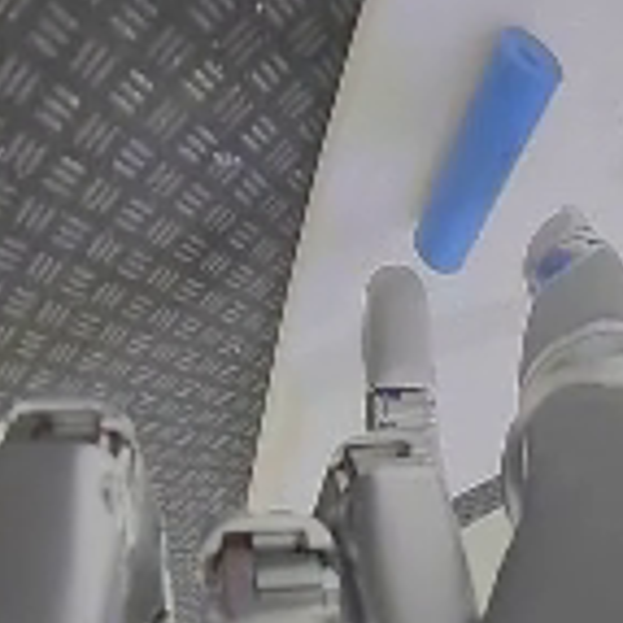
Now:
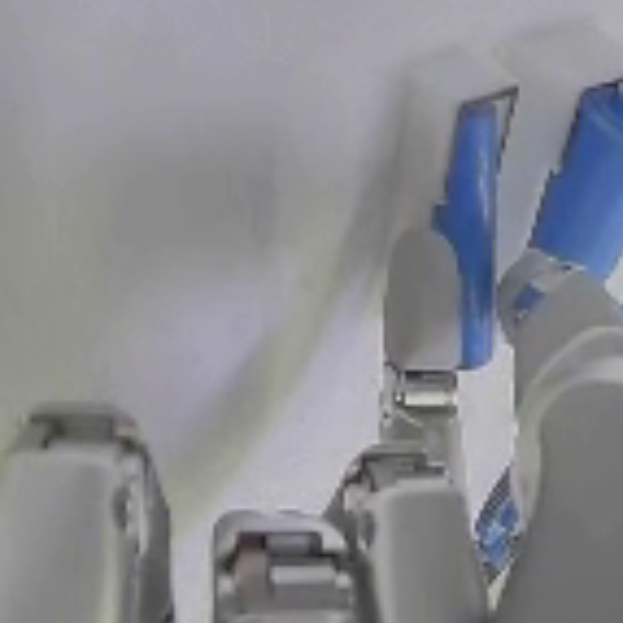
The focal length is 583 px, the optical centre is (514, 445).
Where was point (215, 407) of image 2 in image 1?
[537, 154]
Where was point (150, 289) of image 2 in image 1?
[576, 42]
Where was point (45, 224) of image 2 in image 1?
out of view
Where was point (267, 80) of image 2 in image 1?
out of view
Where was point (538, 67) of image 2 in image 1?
out of view
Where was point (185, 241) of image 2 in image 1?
[605, 30]
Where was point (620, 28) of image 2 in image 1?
out of view
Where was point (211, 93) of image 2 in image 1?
out of view
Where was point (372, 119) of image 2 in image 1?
out of view
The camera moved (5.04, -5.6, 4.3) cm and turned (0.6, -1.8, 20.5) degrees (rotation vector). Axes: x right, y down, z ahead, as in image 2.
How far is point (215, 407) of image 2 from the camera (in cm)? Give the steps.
Same point in image 1: (537, 154)
Lens distortion: too large to triangulate
Depth by eye ≈ 11.2 cm
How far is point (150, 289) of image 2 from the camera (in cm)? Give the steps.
Same point in image 1: (576, 42)
Lens distortion: too large to triangulate
Depth by eye ≈ 8.3 cm
